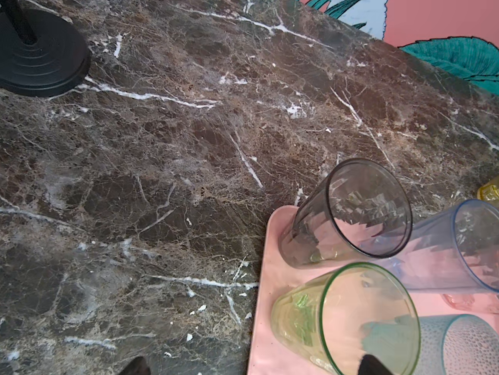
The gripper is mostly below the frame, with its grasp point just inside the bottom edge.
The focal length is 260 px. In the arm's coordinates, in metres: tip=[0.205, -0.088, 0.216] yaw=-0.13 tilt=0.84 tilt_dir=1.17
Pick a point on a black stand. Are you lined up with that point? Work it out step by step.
Black stand: at (31, 47)
Going straight down, the gripper lands at: (193, 336)
Error right in the picture ≈ -0.209 m
Error up in the picture ≈ 0.301 m
Picture right, in the arm's axes = (cos(yaw), sin(yaw)) = (cos(-0.13), sin(-0.13)) = (0.992, -0.130)
Picture up, in the arm's axes = (-sin(yaw), cos(yaw)) = (0.130, 0.992)
Move = error right × picture right + error up × picture up = -0.209 × (0.992, -0.130) + 0.301 × (0.130, 0.992) = (-0.168, 0.326) m
Target = tip + move = (0.205, -0.088) + (-0.168, 0.326) = (0.037, 0.238) m
Length of the move = √((-0.168)² + 0.326²) = 0.367 m
Lined up (within 0.02 m)? 0.367 ≥ 0.02, so no
